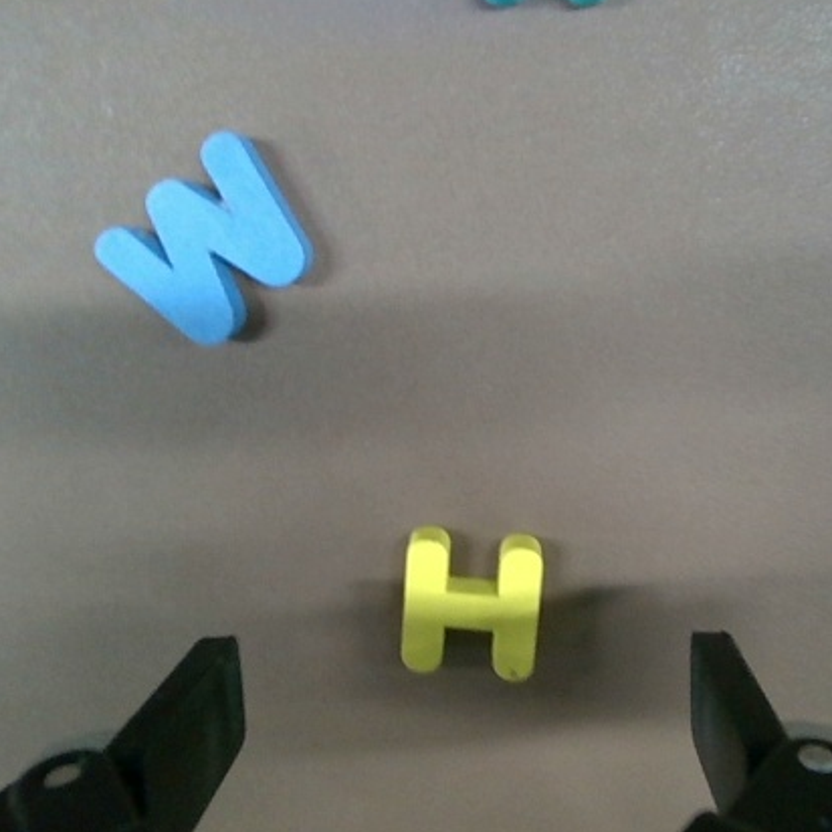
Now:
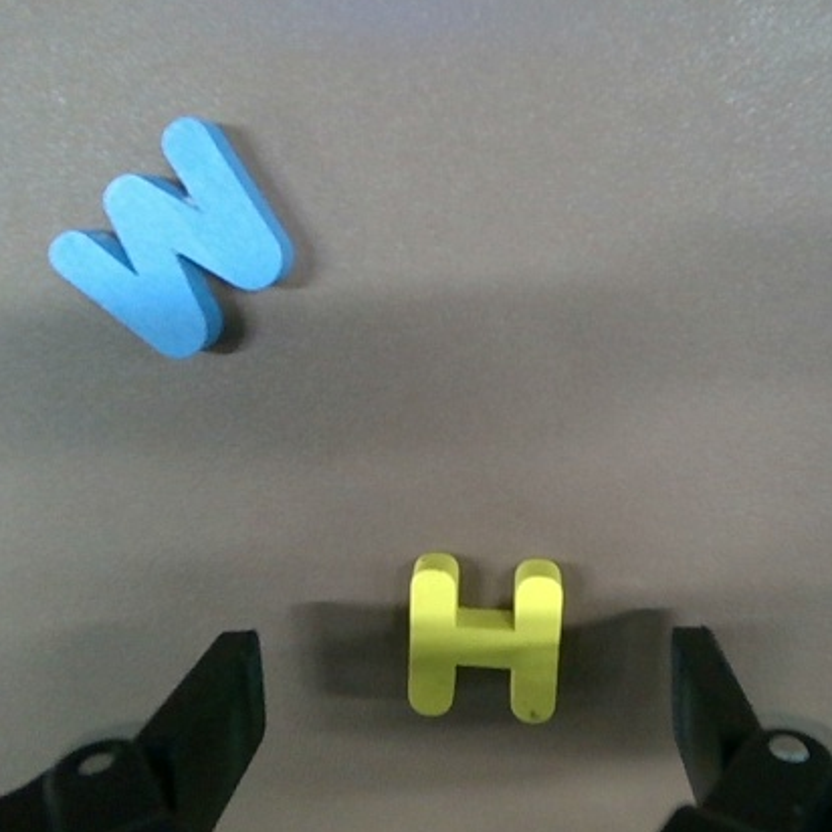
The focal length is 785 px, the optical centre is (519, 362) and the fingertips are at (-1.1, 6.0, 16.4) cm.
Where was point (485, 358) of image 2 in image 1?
[480, 354]
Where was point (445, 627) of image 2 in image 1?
[436, 592]
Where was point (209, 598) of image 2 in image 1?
[219, 569]
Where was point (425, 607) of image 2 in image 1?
[419, 574]
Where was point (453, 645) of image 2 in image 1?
[442, 609]
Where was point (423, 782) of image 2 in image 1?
[411, 733]
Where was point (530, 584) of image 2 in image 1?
[513, 556]
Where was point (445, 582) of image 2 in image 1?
[438, 552]
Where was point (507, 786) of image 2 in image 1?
[489, 738]
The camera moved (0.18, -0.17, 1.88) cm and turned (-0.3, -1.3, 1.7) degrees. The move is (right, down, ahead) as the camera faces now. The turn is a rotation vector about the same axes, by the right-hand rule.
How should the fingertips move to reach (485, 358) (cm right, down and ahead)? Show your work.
Match in image 1: (480, 354)
Lens distortion: small
Without the rotation = (480, 354) rotated by (0.3, 1.3, -1.7) degrees = (498, 351)
Disparity in x = 498 - 485 = 13 px
Pixels from centre = 498 - 519 = -21 px
Depth = (focal length * move right - pixels from centre * move ahead) / disparity = (785 * 0.18 - (-21) * 1.88) / 13 = (141.3 - (-39.48)) / 13 = 180.78 / 13 = 13.9 cm
Right of the camera = (x - centre x) * depth / focal length = (485 - 519) * 13.9 / 785 = -0.6 cm
Down from the camera = (y - centre y) * depth / focal length = (358 - 362) * 13.9 / 785 = -0.1 cm
From the fingertips = (right, down, depth) - fingertips = (-0.6, -0.1, 13.9) - (-1.1, 6.0, 16.4) = (0.5, -6.1, -2.5) cm
Between the fingers? no
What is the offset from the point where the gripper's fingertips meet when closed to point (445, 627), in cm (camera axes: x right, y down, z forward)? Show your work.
Match in image 1: (436, 592)
Lens distortion: small
Without the rotation = (436, 592) rotated by (0.3, 1.3, -1.7) degrees = (461, 589)
Disparity in y = 589 - 627 = -38 px
Pixels from centre = 589 - 362 = 227 px
Depth = (focal length * move down - pixels from centre * move ahead) / disparity = (785 * (-0.17) - 227 * 1.88) / (-38) = (-133.45 - 426.76) / (-38) = -560.21 / (-38) = 14.7 cm
Right of the camera = (x - centre x) * depth / focal length = (445 - 519) * 14.7 / 785 = -1.4 cm
Down from the camera = (y - centre y) * depth / focal length = (627 - 362) * 14.7 / 785 = 5.0 cm
From the fingertips = (right, down, depth) - fingertips = (-1.4, 5.0, 14.7) - (-1.1, 6.0, 16.4) = (-0.3, -1.0, -1.7) cm
Between the fingers? maybe
